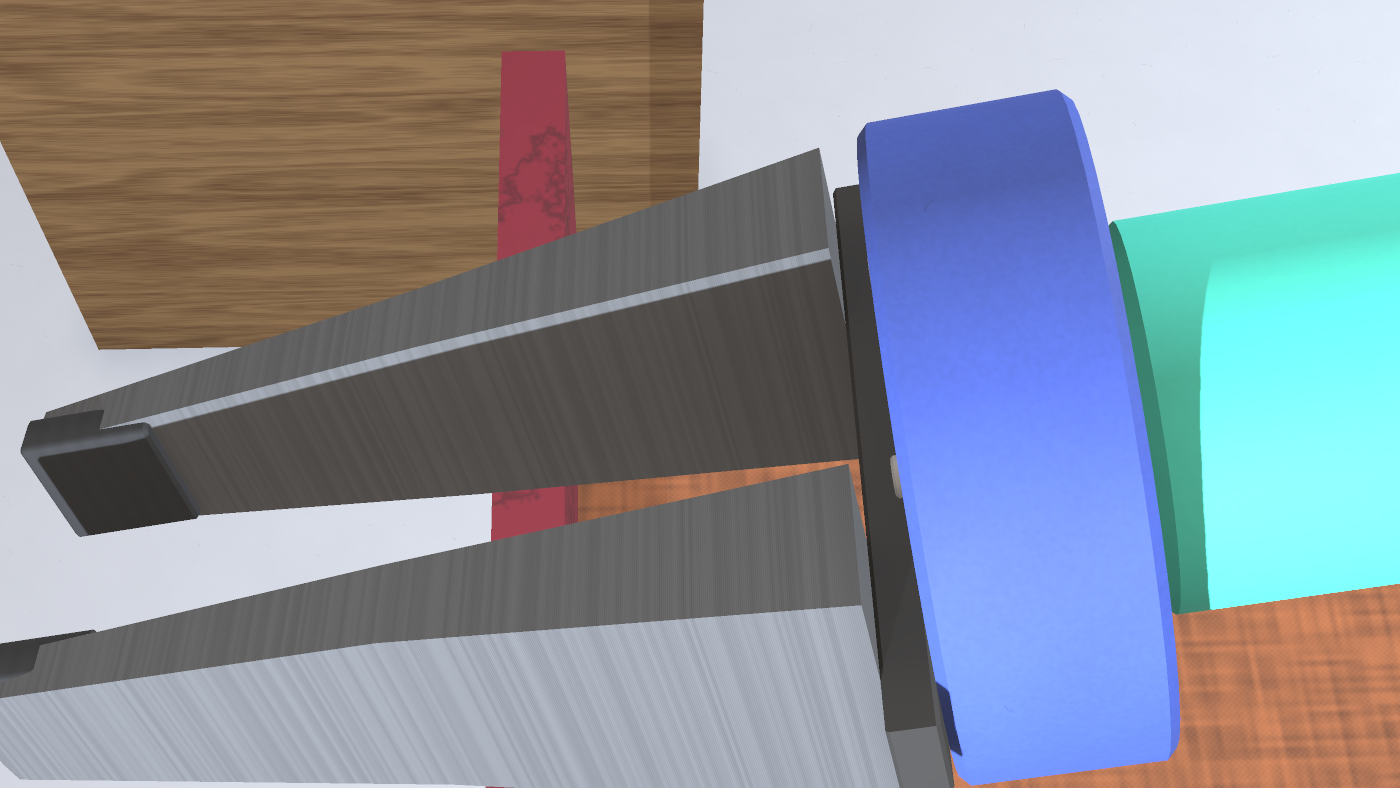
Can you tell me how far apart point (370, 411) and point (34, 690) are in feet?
0.186

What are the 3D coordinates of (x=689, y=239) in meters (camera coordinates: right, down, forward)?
(-0.001, -0.020, 0.254)

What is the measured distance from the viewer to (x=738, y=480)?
0.664 meters

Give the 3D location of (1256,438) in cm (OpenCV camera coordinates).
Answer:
(6.1, 0.5, 21.5)

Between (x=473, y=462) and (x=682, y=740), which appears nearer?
(x=682, y=740)

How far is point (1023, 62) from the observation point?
6.033 feet

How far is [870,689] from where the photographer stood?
0.216 m

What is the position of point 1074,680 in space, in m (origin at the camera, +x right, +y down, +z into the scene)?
(0.040, 0.031, 0.210)

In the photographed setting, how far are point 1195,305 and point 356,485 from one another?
0.120 metres

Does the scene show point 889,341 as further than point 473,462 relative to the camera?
No

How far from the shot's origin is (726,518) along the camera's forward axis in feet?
0.718

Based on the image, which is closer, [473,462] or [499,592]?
[499,592]

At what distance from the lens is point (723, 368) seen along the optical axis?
25.9 cm

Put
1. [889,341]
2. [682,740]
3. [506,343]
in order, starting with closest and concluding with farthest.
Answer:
[889,341], [682,740], [506,343]

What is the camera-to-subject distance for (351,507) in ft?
5.219

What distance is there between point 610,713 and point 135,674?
5.7 cm

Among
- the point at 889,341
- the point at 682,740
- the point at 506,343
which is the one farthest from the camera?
the point at 506,343

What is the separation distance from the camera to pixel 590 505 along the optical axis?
65.8 centimetres

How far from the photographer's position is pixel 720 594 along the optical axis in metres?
0.212

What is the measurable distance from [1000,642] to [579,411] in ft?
0.257

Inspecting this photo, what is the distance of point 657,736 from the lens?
0.229 metres

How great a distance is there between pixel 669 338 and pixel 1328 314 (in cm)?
8.3

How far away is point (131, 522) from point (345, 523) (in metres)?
1.326
